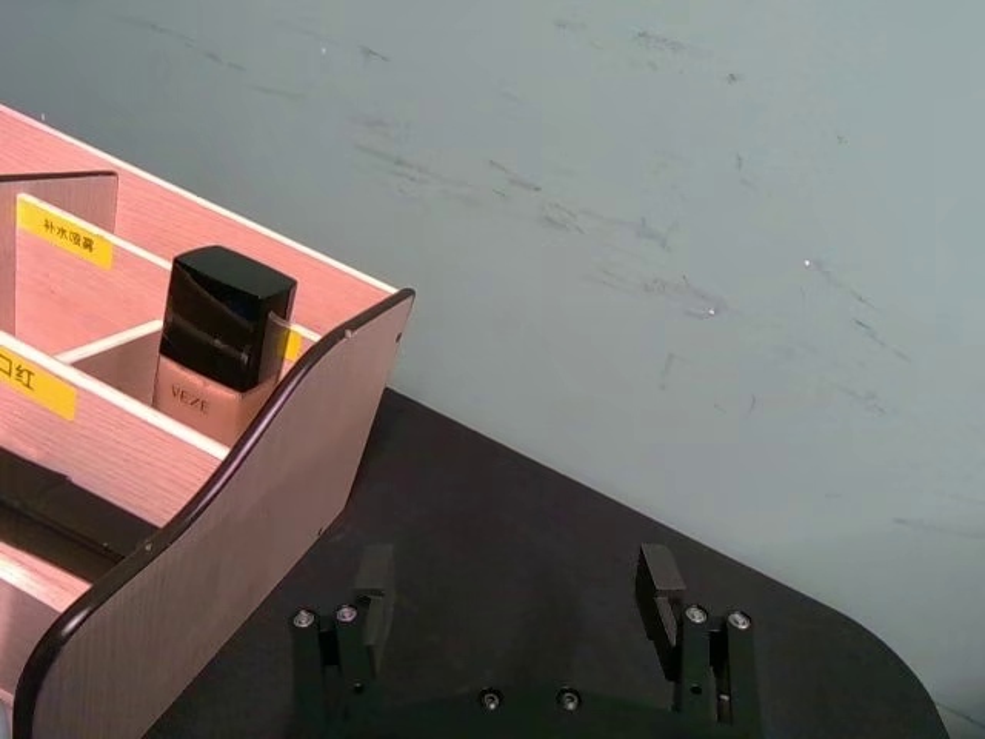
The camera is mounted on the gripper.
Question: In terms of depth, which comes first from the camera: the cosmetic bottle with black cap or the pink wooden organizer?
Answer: The cosmetic bottle with black cap

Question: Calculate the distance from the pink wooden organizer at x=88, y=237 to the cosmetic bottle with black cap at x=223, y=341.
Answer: 94 mm

